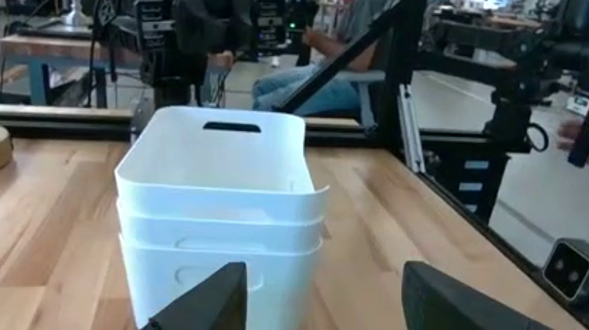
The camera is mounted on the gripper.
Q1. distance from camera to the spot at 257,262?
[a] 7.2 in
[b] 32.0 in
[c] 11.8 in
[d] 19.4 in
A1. [c]

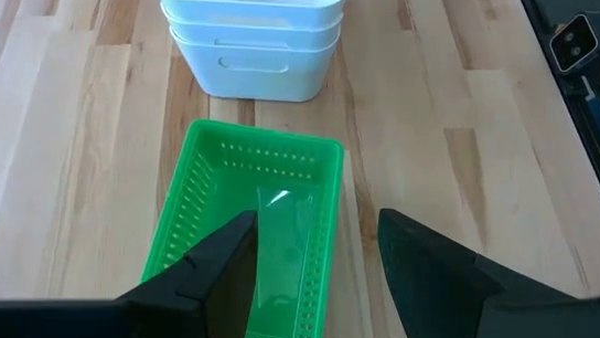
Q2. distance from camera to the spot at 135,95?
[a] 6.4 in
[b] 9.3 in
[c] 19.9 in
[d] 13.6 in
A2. [d]

